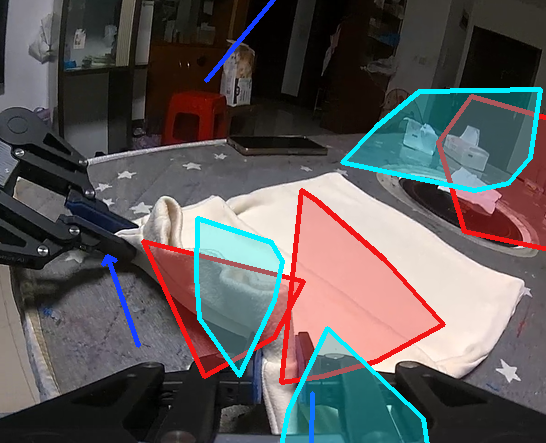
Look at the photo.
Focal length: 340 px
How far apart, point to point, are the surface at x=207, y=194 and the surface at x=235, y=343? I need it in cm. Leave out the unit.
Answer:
21.1
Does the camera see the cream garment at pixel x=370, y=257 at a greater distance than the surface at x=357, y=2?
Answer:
nope
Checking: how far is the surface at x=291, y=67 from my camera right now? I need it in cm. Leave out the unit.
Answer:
491.6
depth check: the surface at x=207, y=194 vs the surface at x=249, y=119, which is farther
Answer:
surface at x=249, y=119
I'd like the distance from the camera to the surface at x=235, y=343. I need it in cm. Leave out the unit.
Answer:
19.8
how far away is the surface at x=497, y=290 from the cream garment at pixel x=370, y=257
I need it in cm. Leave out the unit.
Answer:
13.6
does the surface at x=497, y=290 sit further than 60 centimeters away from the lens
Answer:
nope
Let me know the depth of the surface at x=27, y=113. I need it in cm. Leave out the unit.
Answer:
20.7
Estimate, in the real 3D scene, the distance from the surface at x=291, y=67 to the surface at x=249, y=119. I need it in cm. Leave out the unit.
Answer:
289.2
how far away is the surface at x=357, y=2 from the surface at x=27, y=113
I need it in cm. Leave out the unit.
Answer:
410.9
